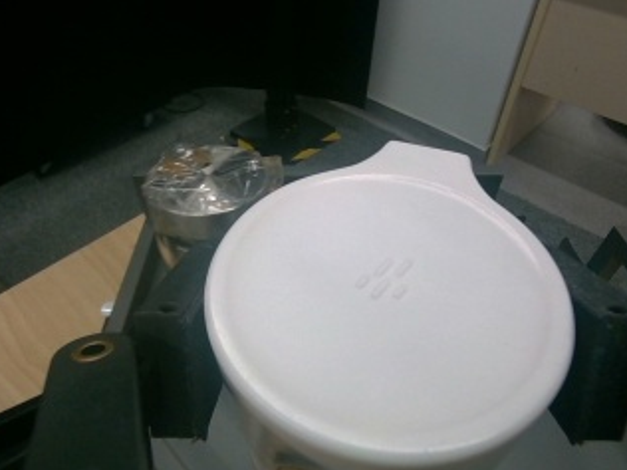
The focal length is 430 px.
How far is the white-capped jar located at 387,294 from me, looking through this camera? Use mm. About 73 millimetres.
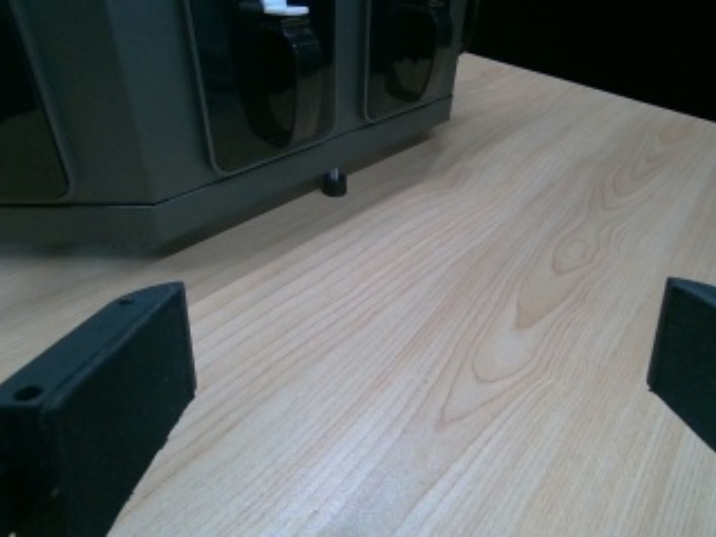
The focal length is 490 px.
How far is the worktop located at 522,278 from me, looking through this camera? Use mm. About 258 millimetres.
